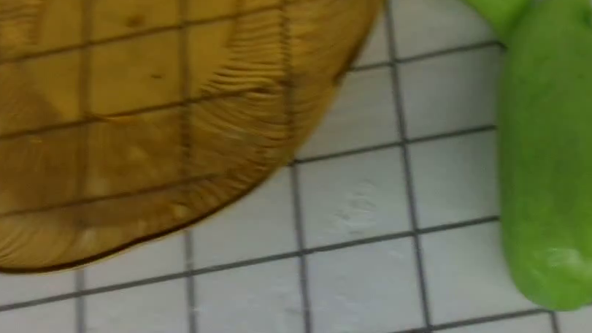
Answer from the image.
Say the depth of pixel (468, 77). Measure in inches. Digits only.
11.5

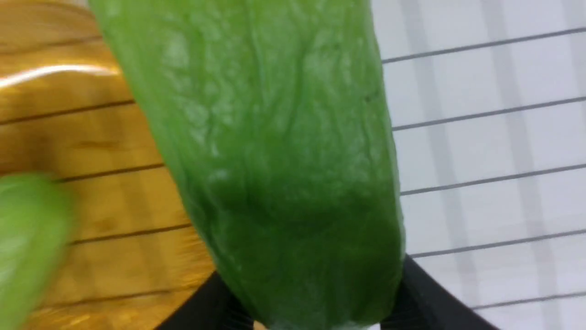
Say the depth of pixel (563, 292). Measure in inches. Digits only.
10.3

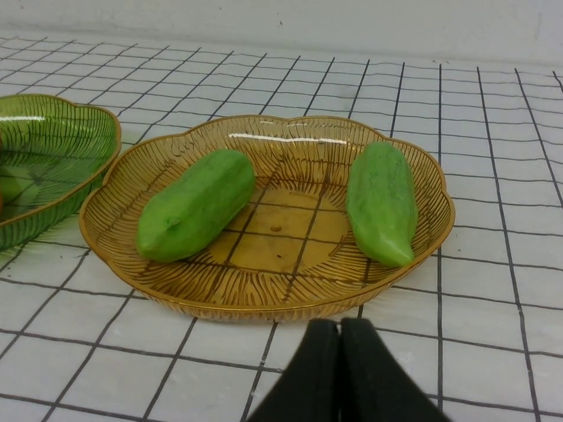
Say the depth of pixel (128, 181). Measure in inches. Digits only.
16.8

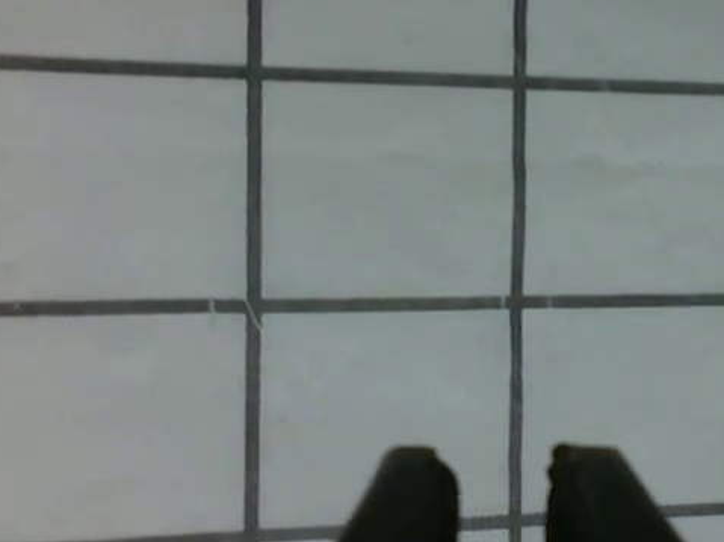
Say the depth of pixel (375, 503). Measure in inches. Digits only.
4.1

